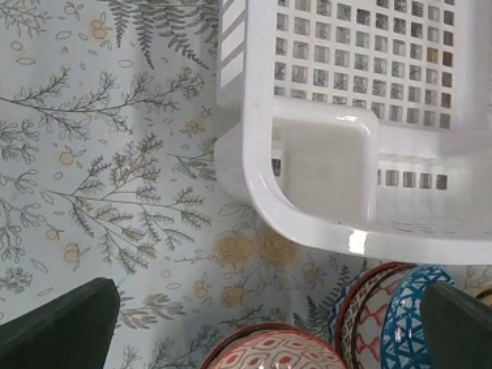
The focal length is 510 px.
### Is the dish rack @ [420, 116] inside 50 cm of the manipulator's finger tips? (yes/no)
Yes.

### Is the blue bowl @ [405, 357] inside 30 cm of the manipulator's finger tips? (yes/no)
Yes.

